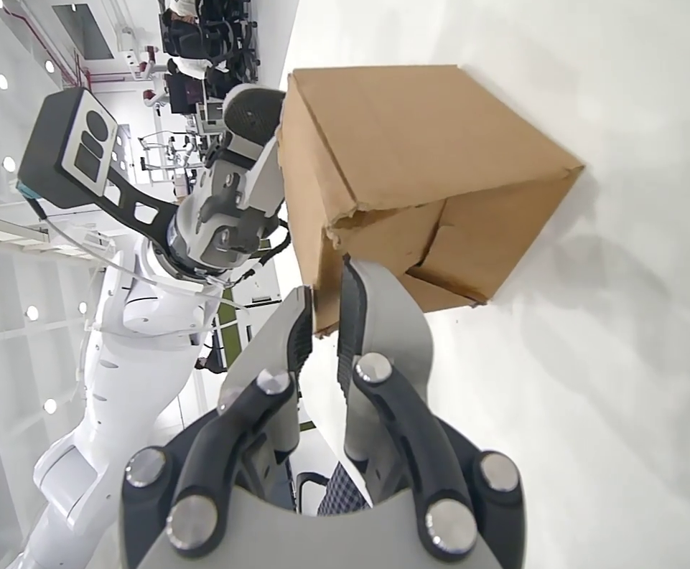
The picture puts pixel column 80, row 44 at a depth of 185 inches.
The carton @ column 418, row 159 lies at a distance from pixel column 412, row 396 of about 3 inches.
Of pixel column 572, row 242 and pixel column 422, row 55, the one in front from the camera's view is pixel column 572, row 242.
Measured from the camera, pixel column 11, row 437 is 150 inches away.
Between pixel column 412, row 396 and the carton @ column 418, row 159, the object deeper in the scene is the carton @ column 418, row 159.
